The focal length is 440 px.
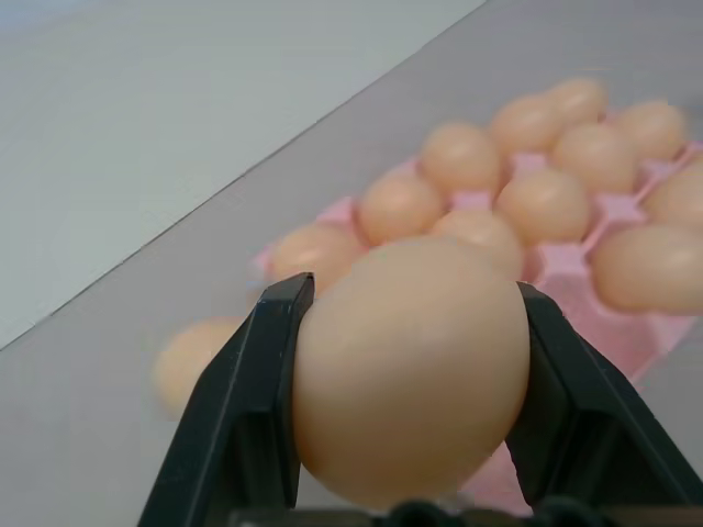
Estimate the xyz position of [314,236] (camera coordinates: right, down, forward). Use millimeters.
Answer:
(-15, -11, 169)

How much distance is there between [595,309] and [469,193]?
2.73 inches

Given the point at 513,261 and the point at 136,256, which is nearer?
the point at 513,261

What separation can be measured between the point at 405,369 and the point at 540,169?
5.88 inches

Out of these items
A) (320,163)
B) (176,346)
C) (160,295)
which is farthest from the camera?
(320,163)

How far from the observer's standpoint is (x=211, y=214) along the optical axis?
24.1cm

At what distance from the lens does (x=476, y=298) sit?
2.75 inches

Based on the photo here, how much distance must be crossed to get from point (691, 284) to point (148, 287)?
224mm

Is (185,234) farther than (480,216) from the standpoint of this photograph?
Yes

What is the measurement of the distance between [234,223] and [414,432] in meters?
0.191

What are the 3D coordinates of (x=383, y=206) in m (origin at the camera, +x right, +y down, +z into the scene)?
(0.013, -0.024, 0.177)

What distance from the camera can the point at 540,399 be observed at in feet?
0.222

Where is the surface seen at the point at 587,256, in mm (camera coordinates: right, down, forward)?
(95, -4, 175)

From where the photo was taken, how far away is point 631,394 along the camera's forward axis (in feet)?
0.212

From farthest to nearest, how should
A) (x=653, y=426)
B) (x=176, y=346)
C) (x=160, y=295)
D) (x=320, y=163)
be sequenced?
(x=320, y=163)
(x=160, y=295)
(x=176, y=346)
(x=653, y=426)

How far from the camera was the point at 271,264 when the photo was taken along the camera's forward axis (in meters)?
0.166

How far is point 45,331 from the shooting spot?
19.3 centimetres

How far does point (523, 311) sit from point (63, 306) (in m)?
0.210

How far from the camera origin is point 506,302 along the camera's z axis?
72 mm

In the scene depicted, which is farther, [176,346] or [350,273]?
[176,346]

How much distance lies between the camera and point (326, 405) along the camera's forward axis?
67mm

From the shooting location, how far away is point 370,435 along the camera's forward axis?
2.64 inches

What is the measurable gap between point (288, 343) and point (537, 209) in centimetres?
13.5
